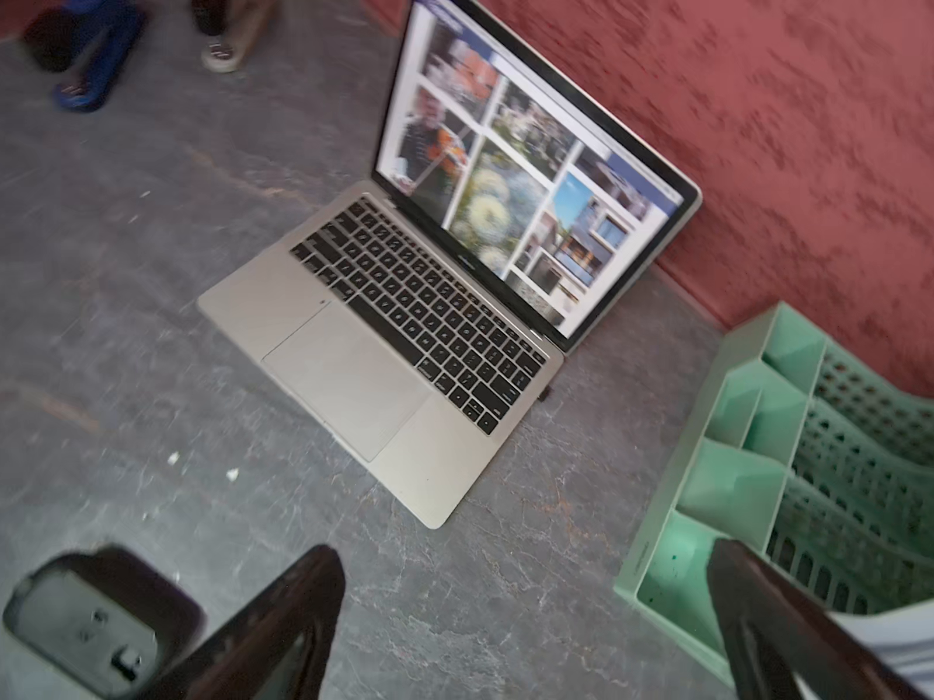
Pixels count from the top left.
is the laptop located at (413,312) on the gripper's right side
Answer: No
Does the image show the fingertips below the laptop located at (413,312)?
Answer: Yes
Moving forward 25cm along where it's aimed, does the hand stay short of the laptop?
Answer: Yes
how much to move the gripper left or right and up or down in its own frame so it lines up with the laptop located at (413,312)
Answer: Left 12.0cm; down 7.3cm
